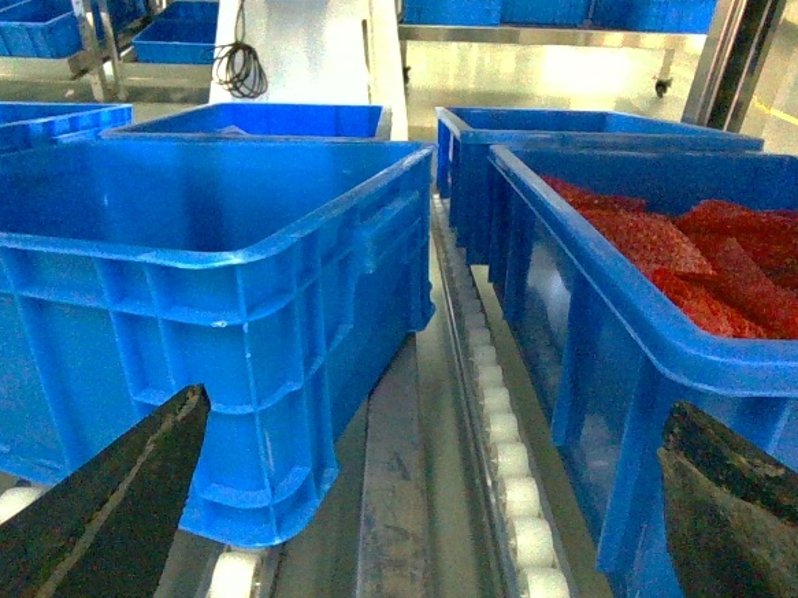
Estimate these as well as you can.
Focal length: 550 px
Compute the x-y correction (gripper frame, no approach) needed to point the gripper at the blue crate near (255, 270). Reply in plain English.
You'd move 5.8 cm to the left and 4.1 cm down.
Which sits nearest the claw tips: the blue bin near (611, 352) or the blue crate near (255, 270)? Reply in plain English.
The blue crate is the nearer one.
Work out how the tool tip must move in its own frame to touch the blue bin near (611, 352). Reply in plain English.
In the tool frame, the offset from the fingertips to the blue bin near (611, 352) is 11.6 cm to the right, 10.5 cm down and 15.4 cm forward.
